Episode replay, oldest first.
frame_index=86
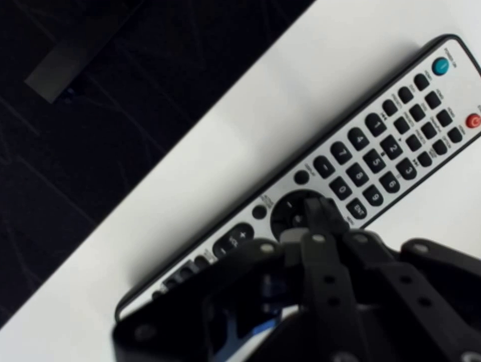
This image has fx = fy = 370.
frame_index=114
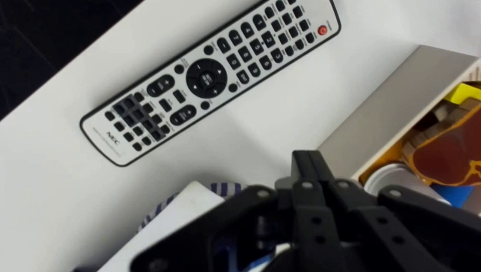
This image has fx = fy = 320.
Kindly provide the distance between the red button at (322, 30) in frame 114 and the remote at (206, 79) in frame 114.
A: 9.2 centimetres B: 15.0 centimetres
A
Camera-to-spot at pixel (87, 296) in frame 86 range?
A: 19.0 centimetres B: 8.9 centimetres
A
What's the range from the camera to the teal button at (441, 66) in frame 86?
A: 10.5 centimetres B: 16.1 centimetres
B
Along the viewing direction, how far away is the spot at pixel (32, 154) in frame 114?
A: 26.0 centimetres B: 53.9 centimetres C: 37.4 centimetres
A
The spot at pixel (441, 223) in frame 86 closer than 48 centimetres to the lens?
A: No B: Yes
B
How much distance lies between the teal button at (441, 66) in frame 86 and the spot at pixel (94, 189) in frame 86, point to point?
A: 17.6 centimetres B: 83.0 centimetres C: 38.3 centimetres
B
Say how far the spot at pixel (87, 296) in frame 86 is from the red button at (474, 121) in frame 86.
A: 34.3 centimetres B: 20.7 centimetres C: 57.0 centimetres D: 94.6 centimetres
B
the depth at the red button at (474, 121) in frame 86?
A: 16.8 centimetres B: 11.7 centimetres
A
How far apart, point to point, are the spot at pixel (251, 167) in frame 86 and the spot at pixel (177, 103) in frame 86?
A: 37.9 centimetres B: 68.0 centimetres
B
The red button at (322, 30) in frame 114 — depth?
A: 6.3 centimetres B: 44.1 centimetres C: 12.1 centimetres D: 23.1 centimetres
D
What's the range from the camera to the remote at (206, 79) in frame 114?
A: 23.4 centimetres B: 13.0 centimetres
A
